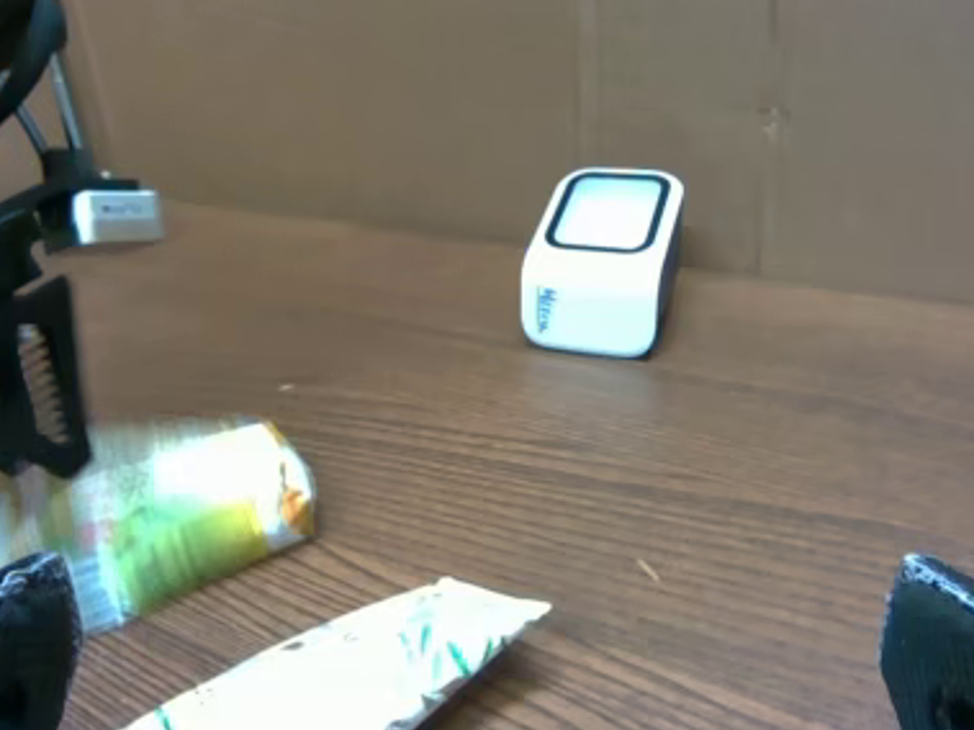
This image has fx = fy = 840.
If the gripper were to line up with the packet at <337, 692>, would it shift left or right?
left

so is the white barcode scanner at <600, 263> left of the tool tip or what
no

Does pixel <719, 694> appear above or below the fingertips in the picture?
below

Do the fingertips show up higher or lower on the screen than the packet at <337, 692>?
higher

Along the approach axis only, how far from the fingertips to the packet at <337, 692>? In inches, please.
~4.7 in

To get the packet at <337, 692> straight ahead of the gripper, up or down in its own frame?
down

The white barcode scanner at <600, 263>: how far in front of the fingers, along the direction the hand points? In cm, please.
~41.2 cm

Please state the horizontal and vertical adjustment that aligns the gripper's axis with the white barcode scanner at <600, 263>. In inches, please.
2.9 in right, 5.0 in down

